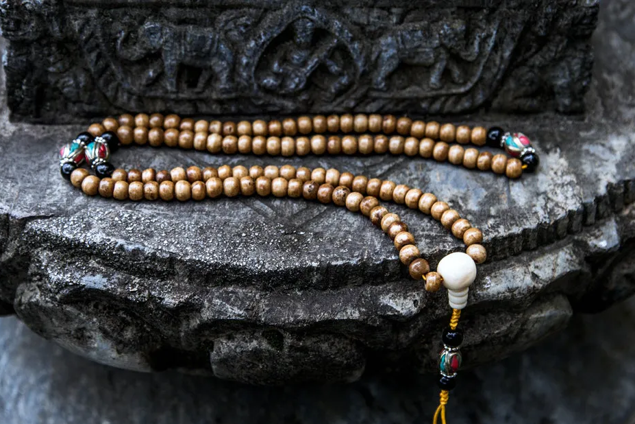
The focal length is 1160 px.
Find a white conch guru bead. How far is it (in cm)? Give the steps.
Location: (457, 277)
Edge pixels: (457, 252), (458, 309)
Apparent size = √((458 - 457)² + (309 - 252)²) = 57 px
True size ≈ 2.9 cm
Depth = focal length × true size / apparent size = 1160 × 2.9 / 57 = 59.0 cm
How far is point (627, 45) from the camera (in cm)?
70.9
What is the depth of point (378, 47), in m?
0.639
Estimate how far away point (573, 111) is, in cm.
66.6
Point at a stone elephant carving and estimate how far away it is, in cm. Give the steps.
Location: (181, 55)
Edge pixels: (118, 38), (233, 68)
Apparent size = √((233 - 118)² + (68 - 38)²) = 119 px
True size ≈ 6.5 cm
Depth = focal length × true size / apparent size = 1160 × 6.5 / 119 = 63.4 cm
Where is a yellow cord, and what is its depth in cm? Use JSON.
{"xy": [442, 413], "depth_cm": 63.9}
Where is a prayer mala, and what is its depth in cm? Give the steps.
Location: (315, 183)
Edge pixels: (80, 134), (479, 232)
Apparent size = √((479 - 80)² + (232 - 134)²) = 411 px
True size ≈ 22.6 cm
Depth = focal length × true size / apparent size = 1160 × 22.6 / 411 = 63.8 cm
